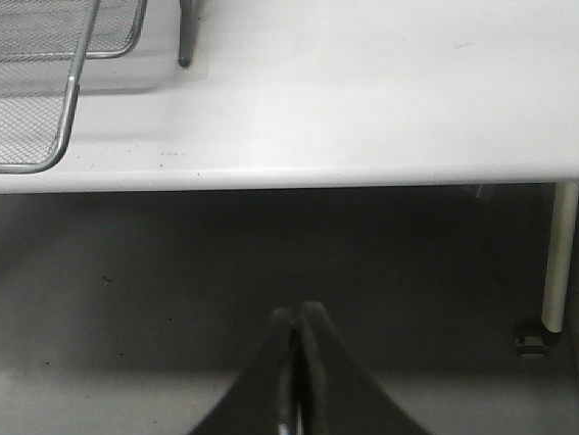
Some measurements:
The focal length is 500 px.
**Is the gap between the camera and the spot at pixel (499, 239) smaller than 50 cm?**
nope

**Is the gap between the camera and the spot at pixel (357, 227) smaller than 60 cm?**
nope

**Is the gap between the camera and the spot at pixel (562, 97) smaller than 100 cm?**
yep

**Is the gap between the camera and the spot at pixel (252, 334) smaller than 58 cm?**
nope

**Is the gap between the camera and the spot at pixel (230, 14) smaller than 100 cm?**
yep

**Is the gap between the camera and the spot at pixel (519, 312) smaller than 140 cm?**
yep

